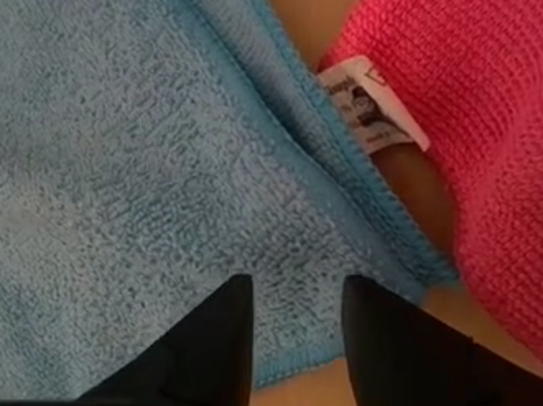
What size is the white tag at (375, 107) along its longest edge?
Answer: 2.3 cm
